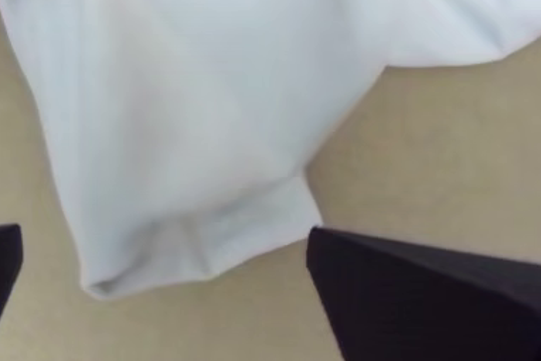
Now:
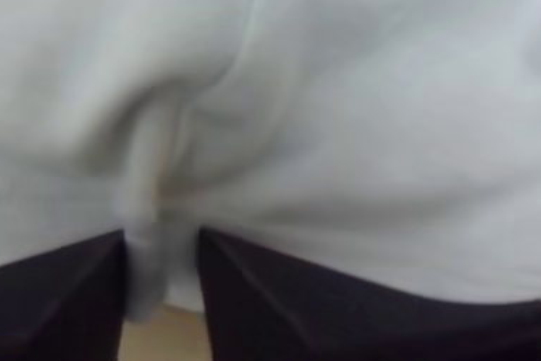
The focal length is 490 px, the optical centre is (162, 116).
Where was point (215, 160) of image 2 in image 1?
out of view
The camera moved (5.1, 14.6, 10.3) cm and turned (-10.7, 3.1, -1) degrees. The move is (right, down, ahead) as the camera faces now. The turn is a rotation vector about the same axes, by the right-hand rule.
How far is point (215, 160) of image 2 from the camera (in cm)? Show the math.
Same point in image 1: out of view, so can't triangulate
Estimated depth ≈ 10.6 cm
